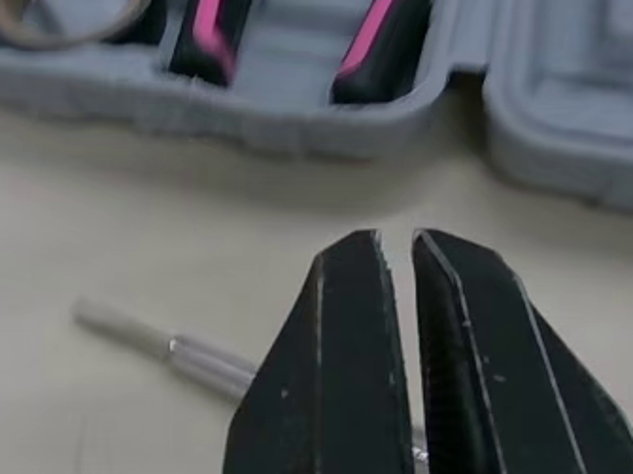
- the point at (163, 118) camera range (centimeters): 17.5
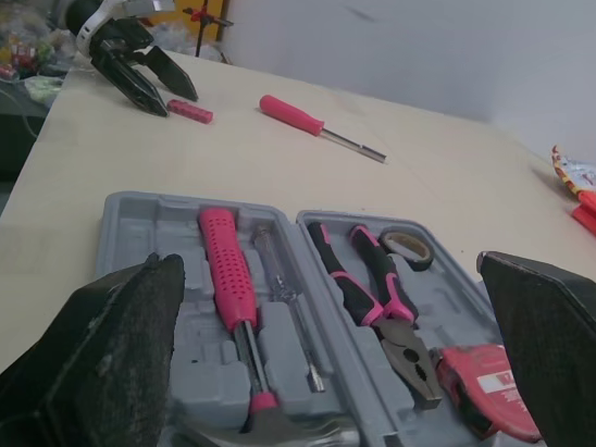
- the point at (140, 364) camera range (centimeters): 7.2
